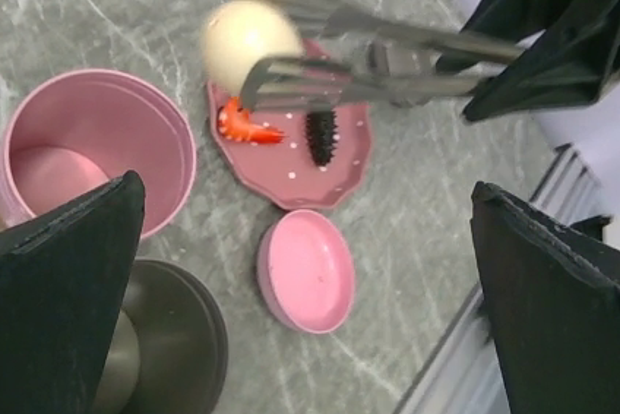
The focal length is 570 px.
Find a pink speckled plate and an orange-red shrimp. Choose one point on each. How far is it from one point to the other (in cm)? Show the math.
Pink speckled plate: pixel (280, 171), depth: about 56.4 cm
Orange-red shrimp: pixel (234, 123), depth: about 53.2 cm
Offset in the image plane: about 6.2 cm
Depth offset = 56.4 - 53.2 = 3.2 cm
Total distance = sqrt(offset in the image plane^2 + depth offset^2) = sqrt(6.2^2 + 3.2^2) = 7.0 cm
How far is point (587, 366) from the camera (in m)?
0.081
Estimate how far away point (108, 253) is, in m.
0.128
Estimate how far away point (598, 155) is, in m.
0.924
